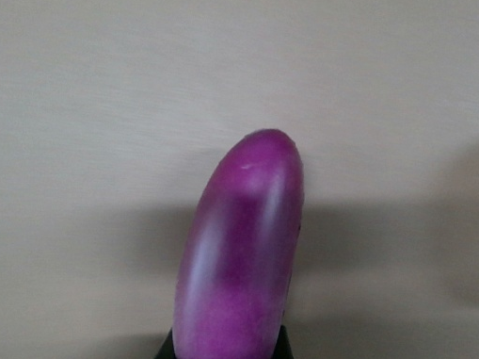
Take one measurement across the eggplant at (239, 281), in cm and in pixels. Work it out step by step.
Actual size ≈ 3.8 cm
Edges: (178, 271), (287, 290)
Size in pixels = √((287 - 178)² + (290 - 271)²) = 111 px
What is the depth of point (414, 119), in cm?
15.8
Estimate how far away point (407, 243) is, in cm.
16.2
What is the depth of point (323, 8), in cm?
15.2
